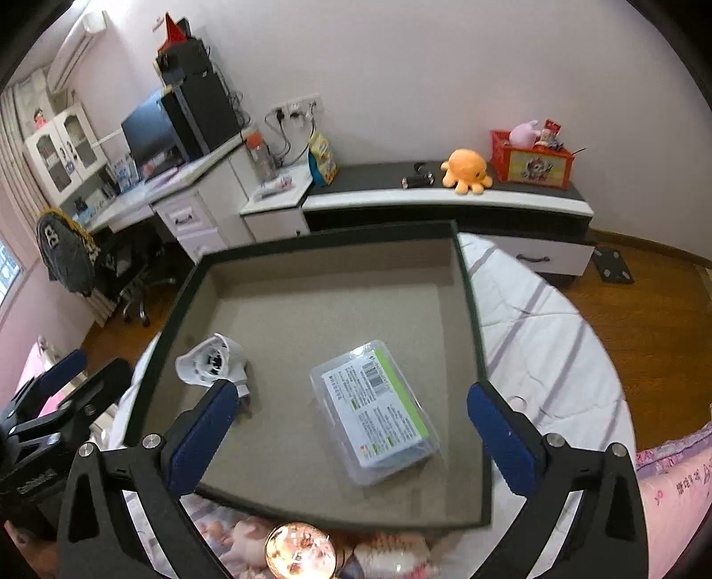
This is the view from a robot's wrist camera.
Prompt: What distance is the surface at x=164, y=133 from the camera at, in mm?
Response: I'd say 992 millimeters.

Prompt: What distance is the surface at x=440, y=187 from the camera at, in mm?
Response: I'd say 913 millimeters.

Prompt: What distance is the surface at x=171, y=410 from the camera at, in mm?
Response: I'd say 218 millimeters.

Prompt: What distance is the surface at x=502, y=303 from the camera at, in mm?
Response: I'd say 223 millimeters.

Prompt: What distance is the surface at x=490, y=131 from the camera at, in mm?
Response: I'd say 900 millimeters.

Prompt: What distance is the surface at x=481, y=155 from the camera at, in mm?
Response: I'd say 1002 millimeters.

